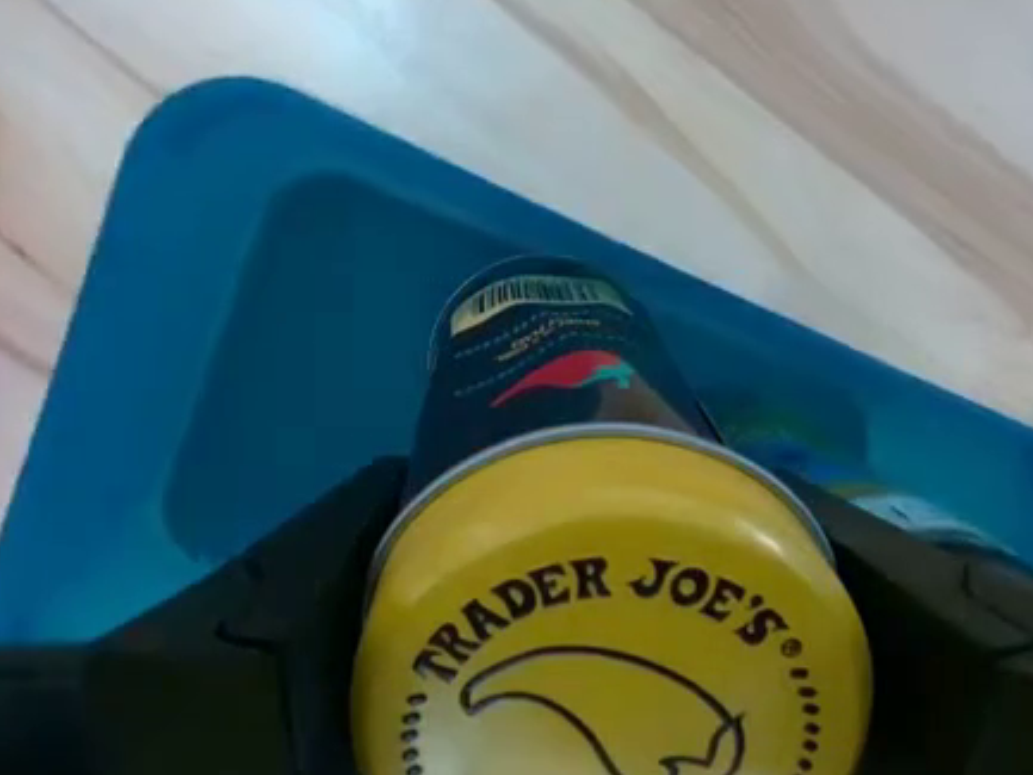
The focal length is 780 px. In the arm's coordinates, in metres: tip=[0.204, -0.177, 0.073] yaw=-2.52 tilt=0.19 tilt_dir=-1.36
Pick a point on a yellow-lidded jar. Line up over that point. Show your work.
Yellow-lidded jar: at (607, 611)
Spot straight below the gripper: (582, 497)
Offset right in the image ≈ -0.005 m, after correcting for the viewing angle (in raw pixels, the point is right of the landing spot)
Offset up in the image ≈ 0.006 m, after correcting for the viewing angle (in raw pixels, the point is below the landing spot)
Image right, in the arm's axes = (cos(yaw), sin(yaw)) = (cos(-2.52), sin(-2.52)) = (-0.813, -0.582)
Image up, in the arm's axes = (-sin(yaw), cos(yaw)) = (0.582, -0.813)
Move = offset right × image right + offset up × image up = -0.005 × (-0.813, -0.582) + 0.006 × (0.582, -0.813) = (0.008, -0.002) m
New position = tip + move = (0.204, -0.177) + (0.008, -0.002) = (0.212, -0.179) m
Distance to move = √(0.008² + (-0.002)²) = 0.008 m
Already lined up (within 0.02 m)? 0.008 < 0.02, so yes
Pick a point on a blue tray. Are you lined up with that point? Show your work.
Blue tray: at (196, 289)
Spot straight below the gripper: (582, 497)
Offset right in the image ≈ -0.078 m
Offset up in the image ≈ 0.022 m
Image right, in the arm's axes = (cos(yaw), sin(yaw)) = (cos(-2.52), sin(-2.52)) = (-0.813, -0.582)
Image up, in the arm's axes = (-sin(yaw), cos(yaw)) = (0.582, -0.813)
Move = offset right × image right + offset up × image up = -0.078 × (-0.813, -0.582) + 0.022 × (0.582, -0.813) = (0.076, 0.028) m
New position = tip + move = (0.204, -0.177) + (0.076, 0.028) = (0.280, -0.149) m
Distance to move = √(0.076² + 0.028²) = 0.081 m
Lined up (within 0.02 m)? 0.081 ≥ 0.02, so no
